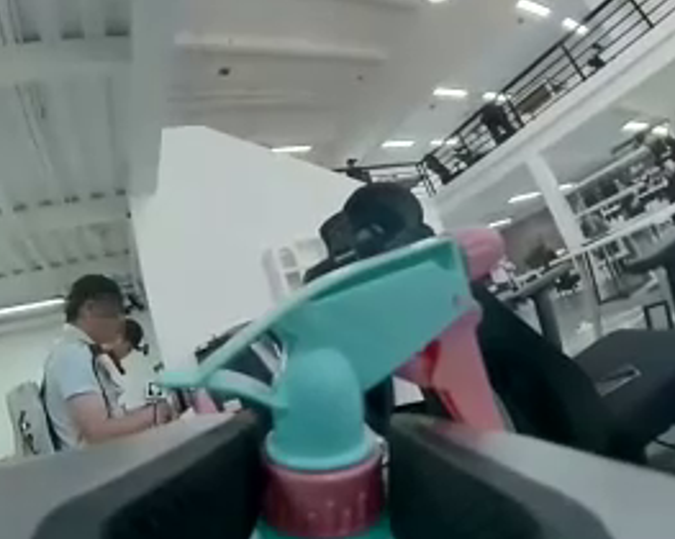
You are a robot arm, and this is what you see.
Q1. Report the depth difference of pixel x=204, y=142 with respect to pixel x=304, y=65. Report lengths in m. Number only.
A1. -2.21

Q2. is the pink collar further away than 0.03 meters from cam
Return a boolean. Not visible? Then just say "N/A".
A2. true

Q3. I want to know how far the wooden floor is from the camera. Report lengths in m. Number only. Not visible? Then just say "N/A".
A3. N/A

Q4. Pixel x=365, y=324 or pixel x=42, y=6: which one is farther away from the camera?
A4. pixel x=42, y=6

